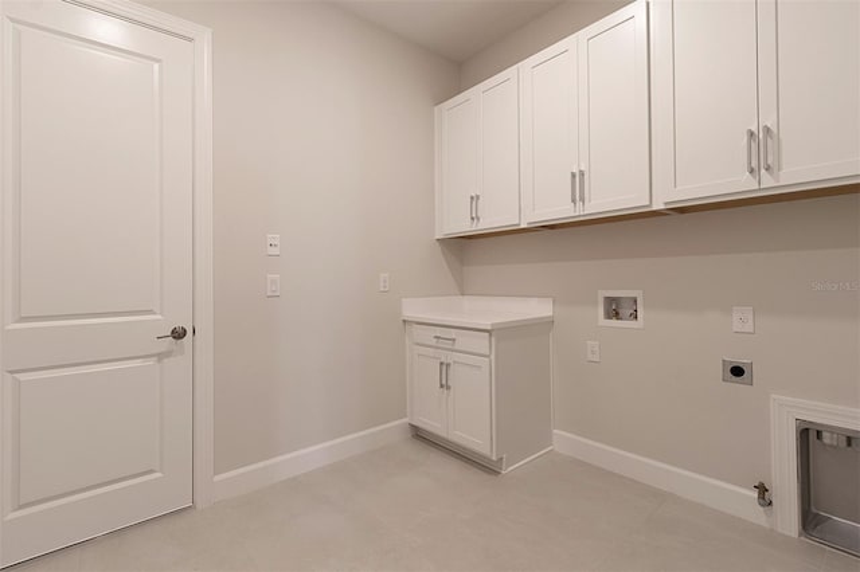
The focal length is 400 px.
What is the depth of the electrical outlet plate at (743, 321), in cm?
191.1
